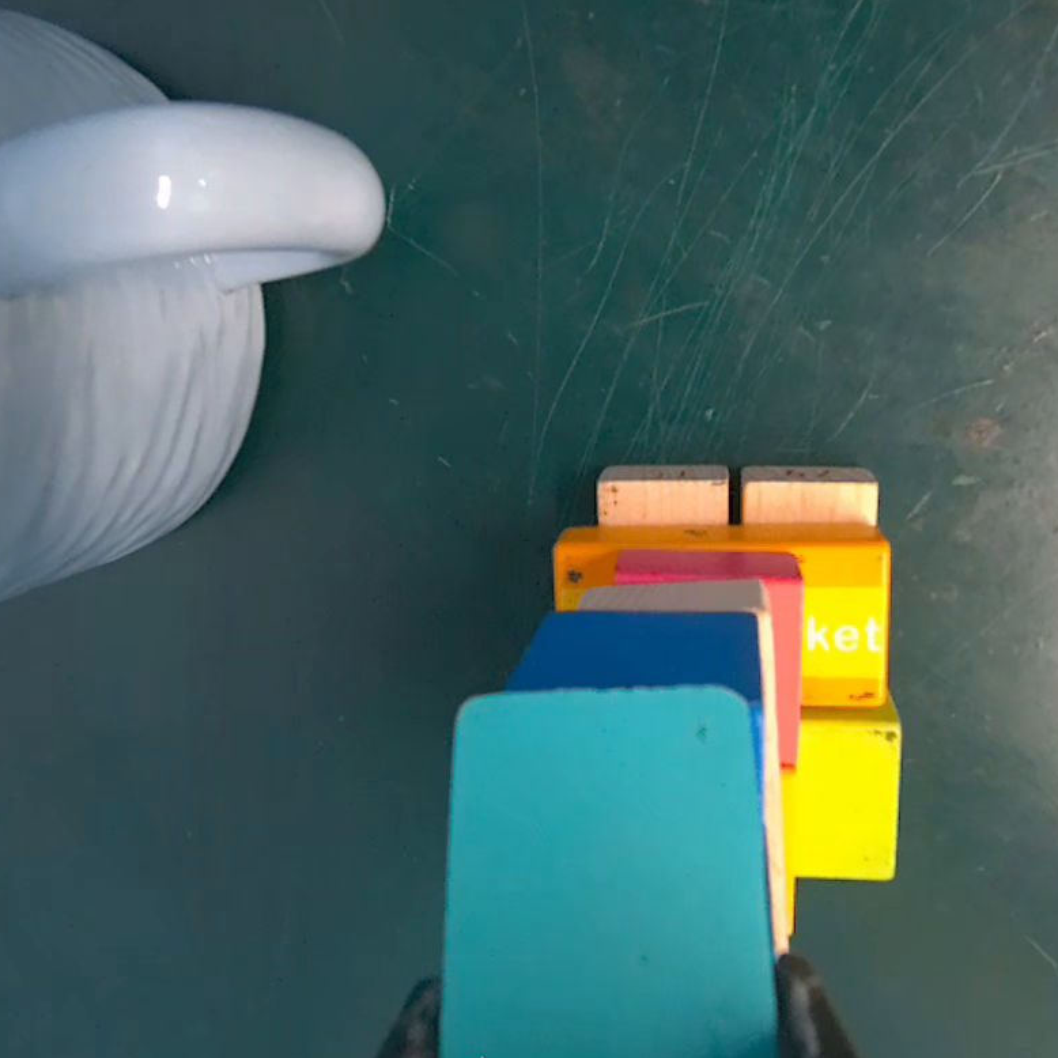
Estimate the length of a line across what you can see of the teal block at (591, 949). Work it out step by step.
True size ≈ 3.0 cm
Edge pixels: (444, 959), (771, 939)
Apparent size = √((771 - 444)² + (959 - 939)²) = 328 px
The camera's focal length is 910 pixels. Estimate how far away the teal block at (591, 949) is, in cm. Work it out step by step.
Distance = focal length · true size / apparent size = 910 · 3.0 / 328 = 8.3 cm
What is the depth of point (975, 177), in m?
0.167
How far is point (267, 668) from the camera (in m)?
0.206
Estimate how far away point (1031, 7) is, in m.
0.161
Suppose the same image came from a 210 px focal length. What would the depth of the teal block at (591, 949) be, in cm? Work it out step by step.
Distance = focal length · true size / apparent size = 210 · 3.0 / 328 = 1.9 cm
